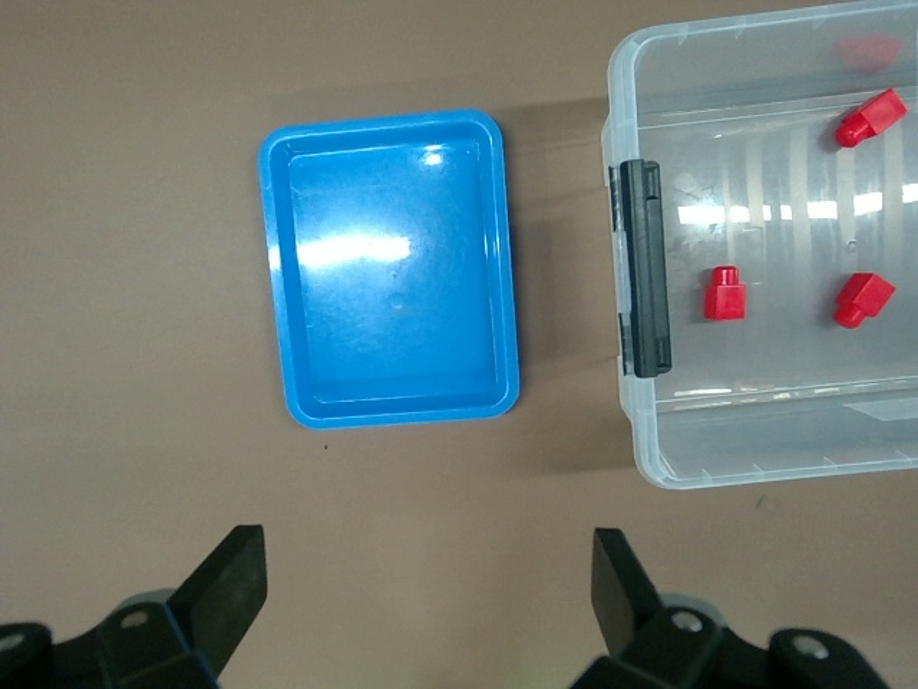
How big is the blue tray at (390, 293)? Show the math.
Physical span ≈ 33.1 cm
Endpoints: (377, 118), (406, 422)
Span in pixels = √((406 − 377)² + (422 − 118)²) = 305 px
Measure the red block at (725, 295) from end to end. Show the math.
Physical span ≈ 5.8 cm
Endpoints: (725, 266), (725, 320)
Span in pixels = 320 − 266 = 54 px
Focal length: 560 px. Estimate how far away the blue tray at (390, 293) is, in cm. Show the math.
Distance from the camera = focal length × physical span ÷ span in pixels = 560 × 33.1 ÷ 305 = 60.8 cm
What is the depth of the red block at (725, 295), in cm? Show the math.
Distance from the camera = focal length × physical span ÷ span in pixels = 560 × 5.8 ÷ 54 = 60.1 cm
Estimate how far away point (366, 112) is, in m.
0.614
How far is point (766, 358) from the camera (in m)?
0.633
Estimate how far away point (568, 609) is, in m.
0.678
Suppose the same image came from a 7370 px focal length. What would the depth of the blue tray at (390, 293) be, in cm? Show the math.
Distance from the camera = focal length × physical span ÷ span in pixels = 7370 × 33.1 ÷ 305 = 799.8 cm
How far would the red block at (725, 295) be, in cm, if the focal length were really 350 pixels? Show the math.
Distance from the camera = focal length × physical span ÷ span in pixels = 350 × 5.8 ÷ 54 = 37.6 cm
